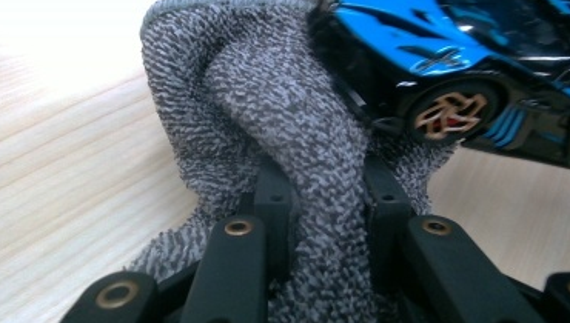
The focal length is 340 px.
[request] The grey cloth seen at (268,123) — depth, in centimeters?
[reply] 8.1 cm
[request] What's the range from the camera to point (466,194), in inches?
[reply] 7.7 in
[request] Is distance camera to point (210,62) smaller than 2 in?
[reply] no
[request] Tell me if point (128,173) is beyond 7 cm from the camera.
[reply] yes
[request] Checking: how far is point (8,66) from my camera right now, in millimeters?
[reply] 164 mm
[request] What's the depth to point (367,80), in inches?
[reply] 3.2 in
